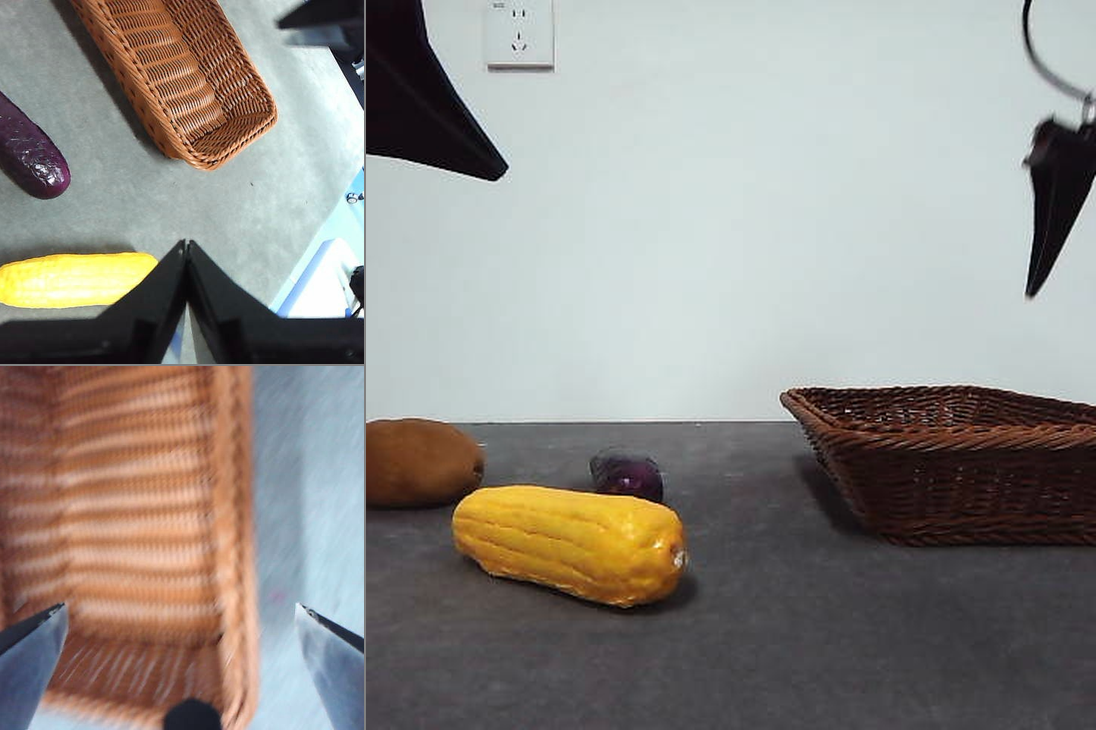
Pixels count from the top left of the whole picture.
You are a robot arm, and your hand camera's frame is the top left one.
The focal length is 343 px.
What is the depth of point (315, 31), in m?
0.298
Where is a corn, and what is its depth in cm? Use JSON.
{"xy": [71, 280], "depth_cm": 24.6}
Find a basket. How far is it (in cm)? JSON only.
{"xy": [174, 72], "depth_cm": 42.9}
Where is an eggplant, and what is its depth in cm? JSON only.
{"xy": [2, 125], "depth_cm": 25.5}
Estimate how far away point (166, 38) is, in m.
0.444
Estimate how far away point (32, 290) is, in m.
0.231
